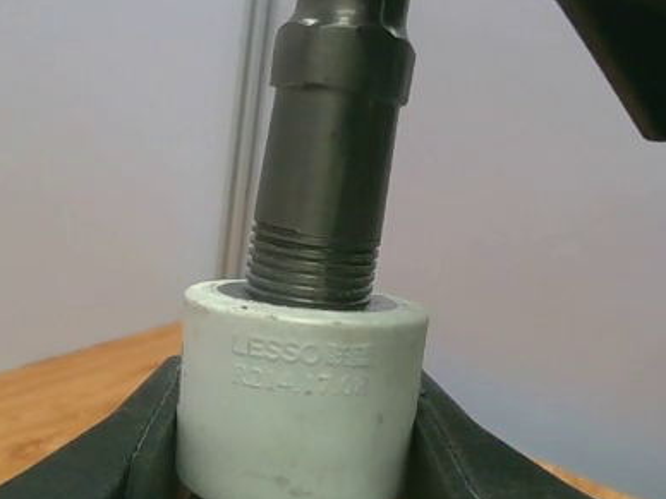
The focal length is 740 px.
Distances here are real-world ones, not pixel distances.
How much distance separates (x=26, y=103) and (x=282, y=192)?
715 millimetres

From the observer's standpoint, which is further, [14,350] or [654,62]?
[14,350]

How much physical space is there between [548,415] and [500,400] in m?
0.058

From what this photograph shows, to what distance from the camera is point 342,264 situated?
0.340 ft

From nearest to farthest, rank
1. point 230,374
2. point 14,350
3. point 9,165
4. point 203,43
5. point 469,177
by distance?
point 230,374 < point 9,165 < point 14,350 < point 469,177 < point 203,43

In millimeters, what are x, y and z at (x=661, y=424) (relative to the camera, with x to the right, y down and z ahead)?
(346, 185, 779)

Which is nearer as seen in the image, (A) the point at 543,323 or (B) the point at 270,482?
(B) the point at 270,482

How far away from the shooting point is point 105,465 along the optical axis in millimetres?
89

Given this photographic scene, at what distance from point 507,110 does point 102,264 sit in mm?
498

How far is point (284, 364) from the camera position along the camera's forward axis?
3.85 inches

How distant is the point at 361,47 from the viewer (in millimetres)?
98

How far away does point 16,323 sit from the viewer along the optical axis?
2.594ft

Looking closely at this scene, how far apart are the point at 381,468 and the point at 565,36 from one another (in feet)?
2.507

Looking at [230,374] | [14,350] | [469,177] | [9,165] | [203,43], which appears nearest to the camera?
[230,374]

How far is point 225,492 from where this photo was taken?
10.2cm

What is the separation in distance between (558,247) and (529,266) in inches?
1.54

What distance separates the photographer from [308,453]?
0.099 metres

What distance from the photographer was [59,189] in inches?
31.26

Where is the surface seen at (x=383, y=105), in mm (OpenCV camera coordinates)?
(7, -20, 103)

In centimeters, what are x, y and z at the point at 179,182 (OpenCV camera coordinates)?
(-19.6, -8.5, 94.6)

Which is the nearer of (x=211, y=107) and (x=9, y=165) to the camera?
(x=9, y=165)

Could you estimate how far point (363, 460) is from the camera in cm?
10.2

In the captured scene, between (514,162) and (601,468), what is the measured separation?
0.354 meters
